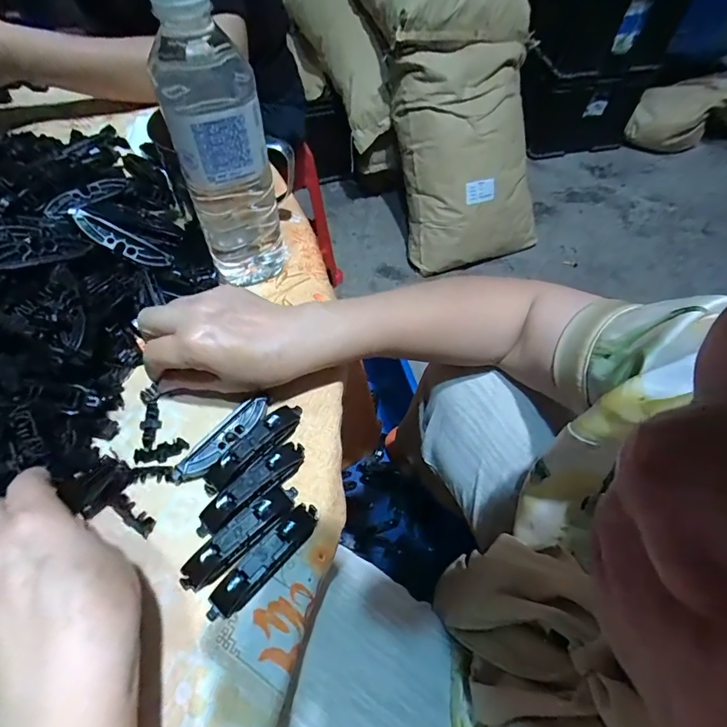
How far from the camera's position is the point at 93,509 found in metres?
0.28

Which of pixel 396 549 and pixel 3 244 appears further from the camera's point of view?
pixel 396 549

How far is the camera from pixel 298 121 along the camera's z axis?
0.94 metres

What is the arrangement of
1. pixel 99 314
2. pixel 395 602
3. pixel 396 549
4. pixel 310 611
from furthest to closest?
pixel 396 549 > pixel 395 602 > pixel 99 314 > pixel 310 611

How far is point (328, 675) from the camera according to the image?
0.28 meters

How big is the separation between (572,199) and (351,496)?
4.966 feet

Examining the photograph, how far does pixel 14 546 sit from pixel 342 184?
175.6cm

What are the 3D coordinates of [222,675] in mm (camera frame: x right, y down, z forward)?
(-78, 172, 240)

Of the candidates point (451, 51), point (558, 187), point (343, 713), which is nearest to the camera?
point (343, 713)

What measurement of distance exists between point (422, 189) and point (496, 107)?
0.32 m

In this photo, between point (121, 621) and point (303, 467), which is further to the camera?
point (303, 467)

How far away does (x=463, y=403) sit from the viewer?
391 mm

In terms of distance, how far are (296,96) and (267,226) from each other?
67.8 cm

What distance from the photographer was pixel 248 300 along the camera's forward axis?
11.80 inches

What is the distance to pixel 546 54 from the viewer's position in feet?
4.82

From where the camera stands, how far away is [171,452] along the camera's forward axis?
0.996ft

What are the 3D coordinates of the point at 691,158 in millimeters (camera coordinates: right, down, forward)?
(1428, -893, 1891)

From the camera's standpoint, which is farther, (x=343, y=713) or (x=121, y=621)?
(x=343, y=713)

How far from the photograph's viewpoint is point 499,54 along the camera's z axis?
1260mm

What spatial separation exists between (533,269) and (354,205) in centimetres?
73.3

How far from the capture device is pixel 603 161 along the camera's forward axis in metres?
1.89

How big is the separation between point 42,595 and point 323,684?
188 mm

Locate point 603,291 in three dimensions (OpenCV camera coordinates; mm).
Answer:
(916, -274, 1656)
